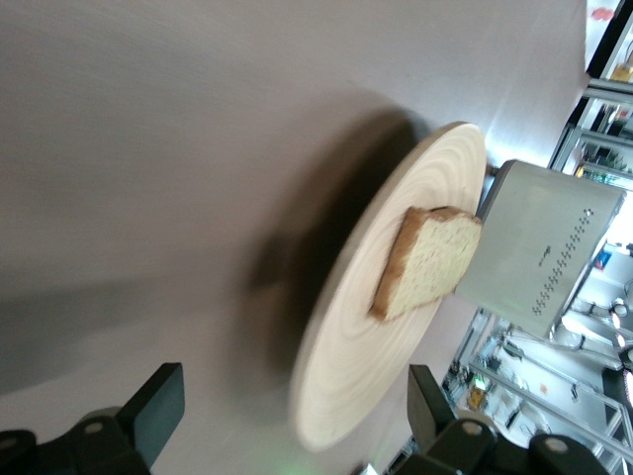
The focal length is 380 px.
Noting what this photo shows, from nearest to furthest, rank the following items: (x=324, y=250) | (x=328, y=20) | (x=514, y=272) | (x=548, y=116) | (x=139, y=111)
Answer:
(x=139, y=111), (x=328, y=20), (x=324, y=250), (x=514, y=272), (x=548, y=116)

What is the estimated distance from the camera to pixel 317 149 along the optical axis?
0.23 meters

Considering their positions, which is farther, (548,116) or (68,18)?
(548,116)

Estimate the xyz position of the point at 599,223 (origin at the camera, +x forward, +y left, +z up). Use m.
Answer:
(0.533, -0.394, 0.026)

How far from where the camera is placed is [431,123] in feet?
1.12

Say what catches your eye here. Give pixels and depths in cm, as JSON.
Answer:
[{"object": "plate", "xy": [386, 345], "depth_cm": 40.2}]

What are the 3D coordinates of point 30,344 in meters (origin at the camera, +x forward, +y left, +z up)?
(0.138, 0.105, -0.037)

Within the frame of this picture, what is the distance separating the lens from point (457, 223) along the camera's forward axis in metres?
0.34

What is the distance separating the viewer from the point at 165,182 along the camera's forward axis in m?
0.15

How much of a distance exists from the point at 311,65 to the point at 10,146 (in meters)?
0.13

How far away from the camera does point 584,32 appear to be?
2.472 ft

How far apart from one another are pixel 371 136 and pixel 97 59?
18.6cm

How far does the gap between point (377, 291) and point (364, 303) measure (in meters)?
0.01

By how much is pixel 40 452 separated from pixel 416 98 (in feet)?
0.99

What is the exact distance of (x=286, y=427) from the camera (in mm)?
362

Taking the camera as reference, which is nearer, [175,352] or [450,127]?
[175,352]

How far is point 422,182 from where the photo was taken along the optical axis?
29.5cm

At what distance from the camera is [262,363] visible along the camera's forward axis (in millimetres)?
279
